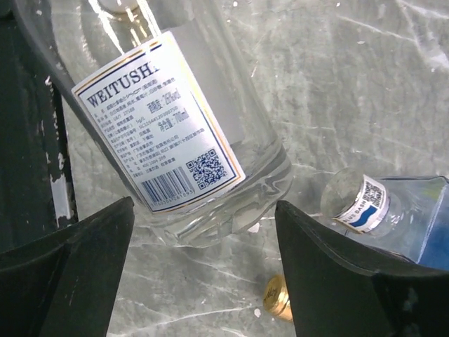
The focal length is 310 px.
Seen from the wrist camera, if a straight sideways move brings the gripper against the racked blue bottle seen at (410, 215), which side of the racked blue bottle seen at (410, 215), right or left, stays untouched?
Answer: right
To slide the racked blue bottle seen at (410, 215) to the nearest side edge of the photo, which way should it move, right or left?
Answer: right
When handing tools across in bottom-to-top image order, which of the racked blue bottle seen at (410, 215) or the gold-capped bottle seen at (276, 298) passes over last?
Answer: the racked blue bottle
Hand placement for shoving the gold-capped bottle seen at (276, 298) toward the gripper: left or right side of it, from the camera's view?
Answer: right
